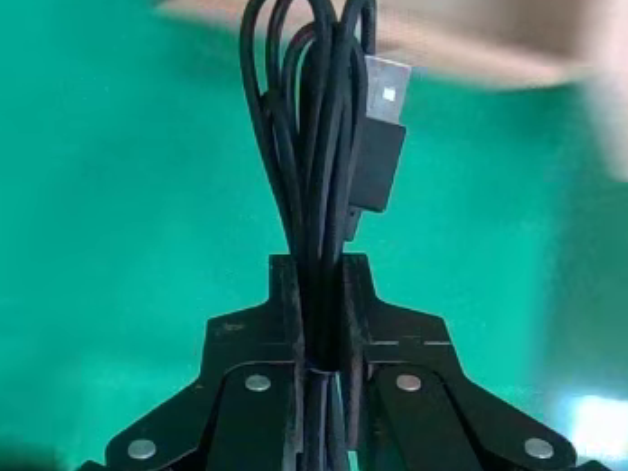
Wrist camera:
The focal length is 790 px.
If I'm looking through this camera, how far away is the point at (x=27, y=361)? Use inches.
Around 11.6 inches
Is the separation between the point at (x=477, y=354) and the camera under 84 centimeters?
Yep
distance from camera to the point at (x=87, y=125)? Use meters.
Around 0.300 meters
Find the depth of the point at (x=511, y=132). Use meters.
Around 0.386 meters
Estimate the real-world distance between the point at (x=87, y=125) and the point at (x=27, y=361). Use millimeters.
Around 94 millimeters
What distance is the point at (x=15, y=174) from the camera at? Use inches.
Around 11.4 inches
